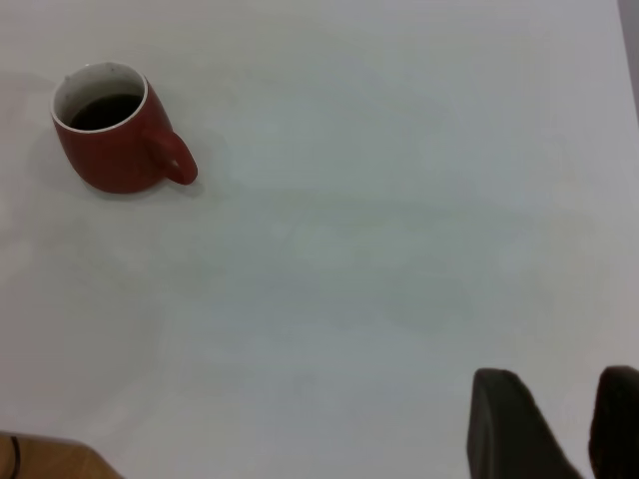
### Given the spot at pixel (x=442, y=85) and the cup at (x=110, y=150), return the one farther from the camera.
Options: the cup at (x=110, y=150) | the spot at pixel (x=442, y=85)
the spot at pixel (x=442, y=85)

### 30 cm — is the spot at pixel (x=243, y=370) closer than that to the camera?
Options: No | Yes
No

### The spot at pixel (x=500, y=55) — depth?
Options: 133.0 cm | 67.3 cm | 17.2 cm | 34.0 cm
67.3 cm

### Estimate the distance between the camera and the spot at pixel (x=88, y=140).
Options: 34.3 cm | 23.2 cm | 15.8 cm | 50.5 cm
50.5 cm

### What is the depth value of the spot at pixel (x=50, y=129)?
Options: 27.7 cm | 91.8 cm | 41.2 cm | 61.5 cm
61.5 cm

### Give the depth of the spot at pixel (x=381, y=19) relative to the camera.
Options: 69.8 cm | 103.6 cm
69.8 cm

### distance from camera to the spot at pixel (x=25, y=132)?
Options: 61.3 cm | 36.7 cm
61.3 cm

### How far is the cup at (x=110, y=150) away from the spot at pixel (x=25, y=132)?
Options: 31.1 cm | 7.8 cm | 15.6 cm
15.6 cm

